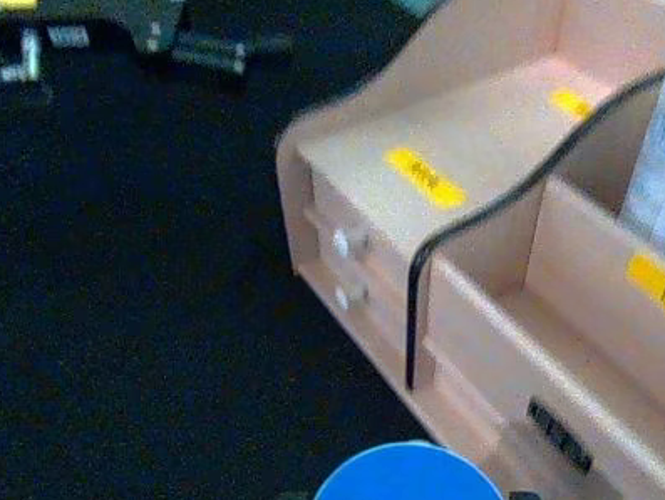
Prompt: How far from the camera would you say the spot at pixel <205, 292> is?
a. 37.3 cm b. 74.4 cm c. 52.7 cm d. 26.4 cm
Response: a

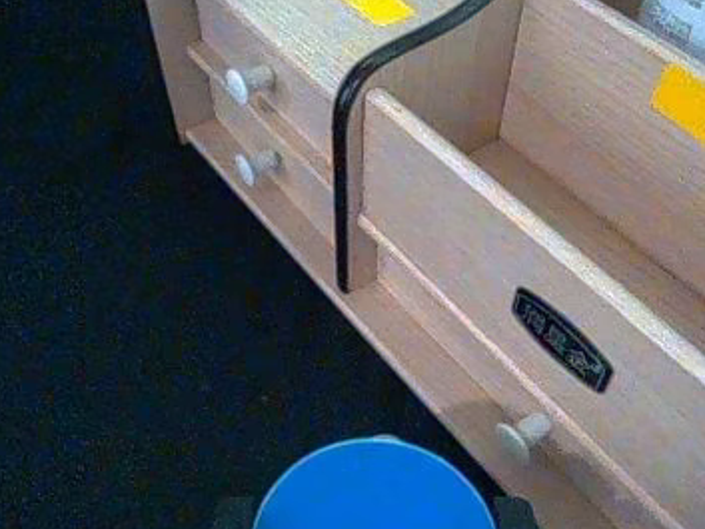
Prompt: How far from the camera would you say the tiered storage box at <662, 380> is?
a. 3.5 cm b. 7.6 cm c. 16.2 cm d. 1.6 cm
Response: c

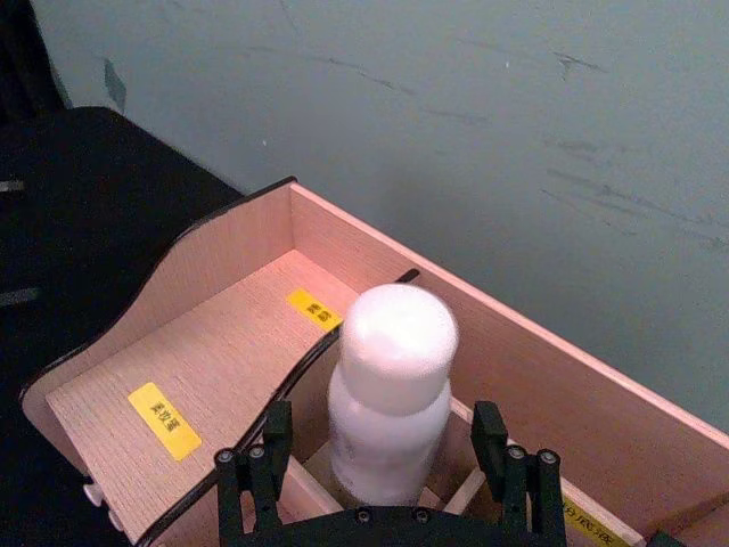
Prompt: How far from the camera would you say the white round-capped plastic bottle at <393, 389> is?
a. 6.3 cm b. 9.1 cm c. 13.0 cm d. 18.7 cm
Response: c

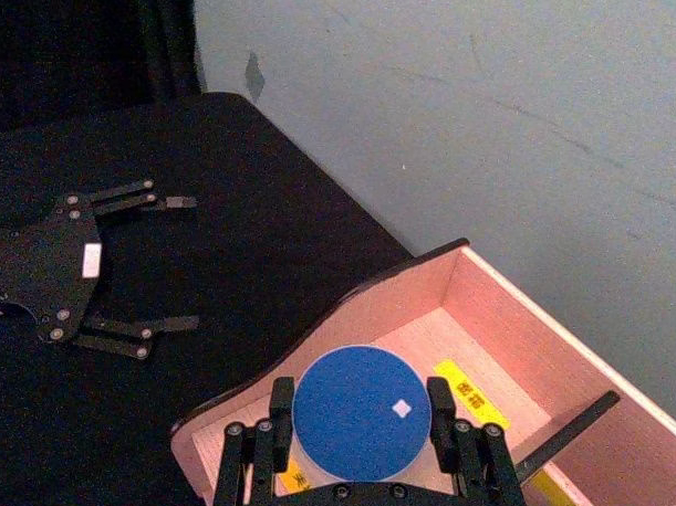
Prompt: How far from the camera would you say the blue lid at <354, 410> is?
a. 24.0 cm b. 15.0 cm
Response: b

